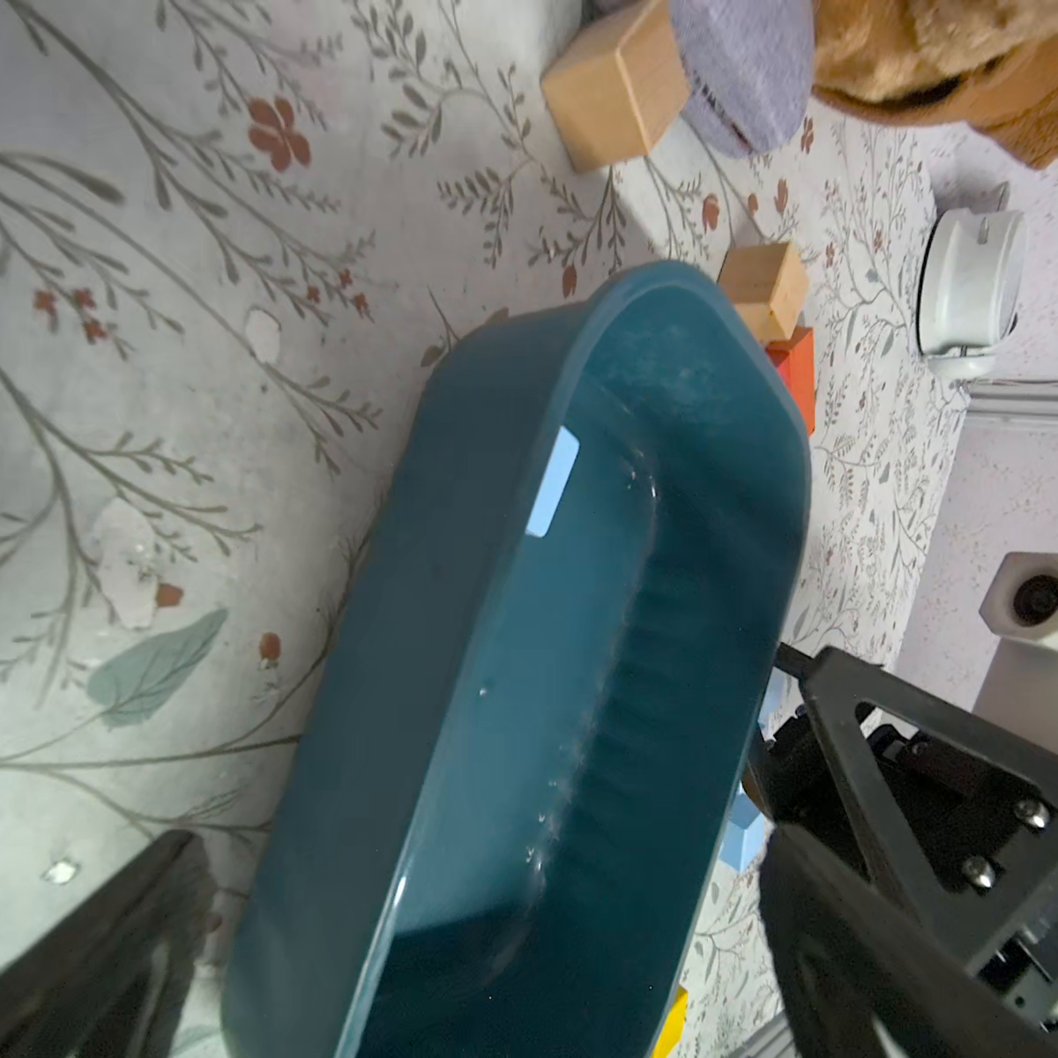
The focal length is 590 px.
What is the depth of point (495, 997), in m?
0.22
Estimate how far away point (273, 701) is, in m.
0.16
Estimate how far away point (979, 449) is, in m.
0.79
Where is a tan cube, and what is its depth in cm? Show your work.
Pixel: (618, 90)
Endpoints: (548, 104), (682, 66)
Apparent span = √((682 - 548)² + (104 - 66)²) = 139 px
True span ≈ 4.4 cm
Distance = focal length × true span / apparent span = 590 × 4.4 / 139 = 18.7 cm
